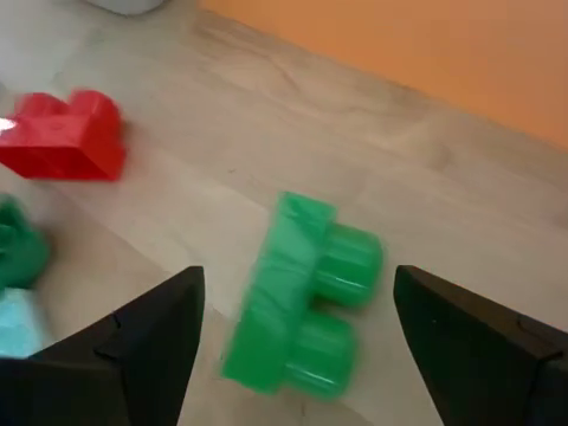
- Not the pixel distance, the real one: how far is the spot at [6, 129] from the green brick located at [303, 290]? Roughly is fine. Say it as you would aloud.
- sixteen centimetres
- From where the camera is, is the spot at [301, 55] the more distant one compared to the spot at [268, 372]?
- yes
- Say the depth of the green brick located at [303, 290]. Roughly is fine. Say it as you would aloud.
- twelve centimetres
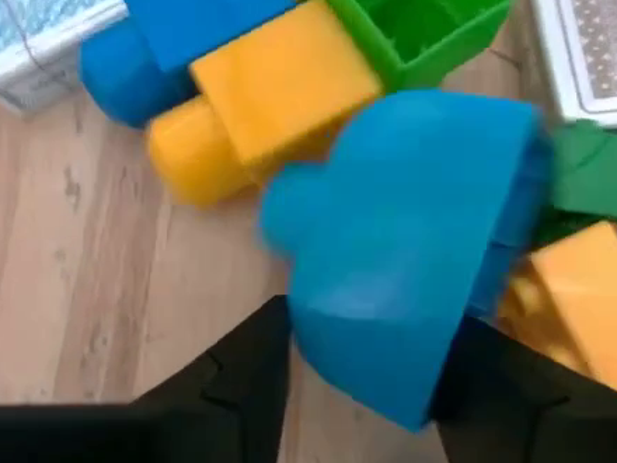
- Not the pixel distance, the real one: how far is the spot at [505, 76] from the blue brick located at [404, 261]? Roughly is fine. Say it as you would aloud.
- nine centimetres
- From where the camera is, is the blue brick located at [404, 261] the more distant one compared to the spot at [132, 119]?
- no
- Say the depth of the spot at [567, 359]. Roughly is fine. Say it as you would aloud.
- nine centimetres
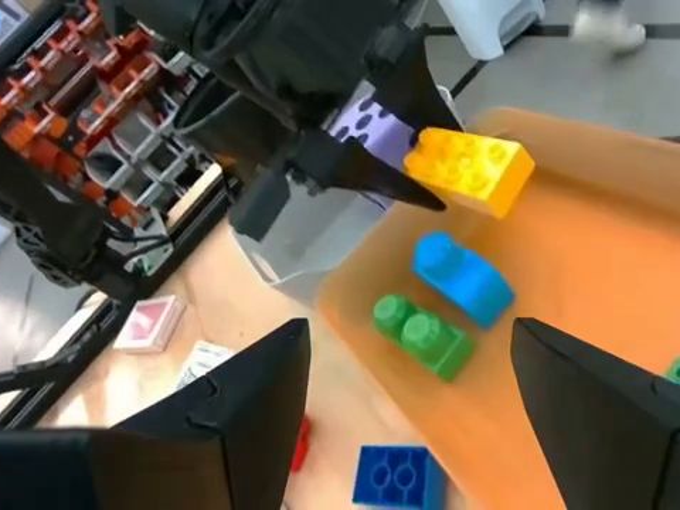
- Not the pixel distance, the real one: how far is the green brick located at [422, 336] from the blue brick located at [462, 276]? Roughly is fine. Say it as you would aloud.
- four centimetres
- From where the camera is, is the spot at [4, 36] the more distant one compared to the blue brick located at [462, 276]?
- yes
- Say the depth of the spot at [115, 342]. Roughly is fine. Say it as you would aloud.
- sixty-three centimetres
